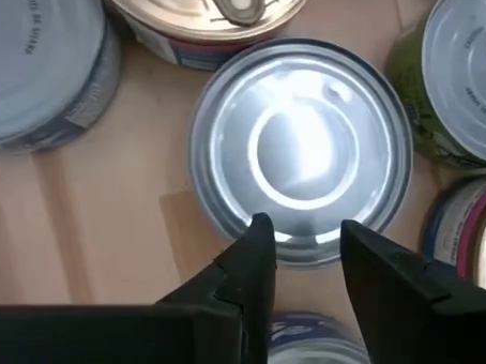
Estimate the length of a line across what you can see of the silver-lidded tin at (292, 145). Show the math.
Actual size ≈ 8.3 cm
Edges: (199, 101), (401, 198)
Size in pixels = √((401 - 199)² + (198 - 101)²) = 224 px
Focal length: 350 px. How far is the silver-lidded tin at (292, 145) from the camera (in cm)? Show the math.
Distance = focal length · actual size / size in pixels = 350 · 8.3 / 224 = 13.0 cm
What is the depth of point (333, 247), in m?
0.13
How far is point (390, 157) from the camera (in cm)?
13.3
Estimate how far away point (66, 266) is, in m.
0.14
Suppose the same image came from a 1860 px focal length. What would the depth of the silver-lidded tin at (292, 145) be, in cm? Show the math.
Distance = focal length · actual size / size in pixels = 1860 · 8.3 / 224 = 68.9 cm
